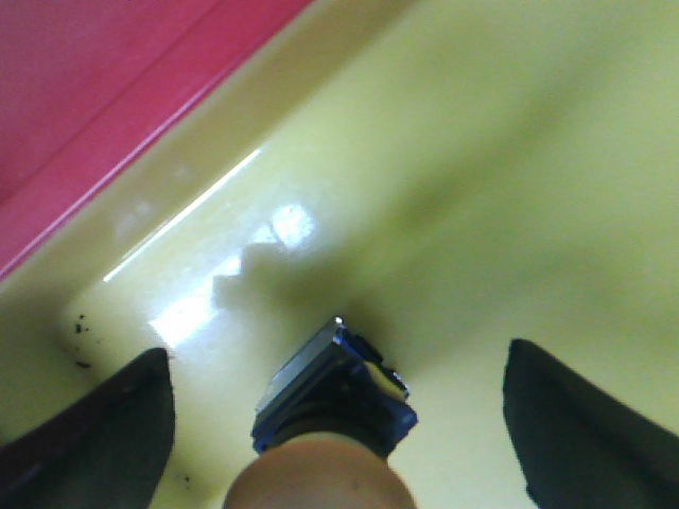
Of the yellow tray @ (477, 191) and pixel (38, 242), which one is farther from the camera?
the yellow tray @ (477, 191)

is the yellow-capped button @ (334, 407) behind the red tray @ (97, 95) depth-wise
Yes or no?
no

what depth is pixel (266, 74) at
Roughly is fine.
approximately 14 centimetres

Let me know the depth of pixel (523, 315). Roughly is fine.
approximately 17 centimetres

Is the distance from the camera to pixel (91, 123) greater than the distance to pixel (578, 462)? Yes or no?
yes

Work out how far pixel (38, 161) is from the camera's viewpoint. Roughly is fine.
approximately 17 centimetres

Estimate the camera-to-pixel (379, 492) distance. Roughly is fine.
approximately 9 centimetres

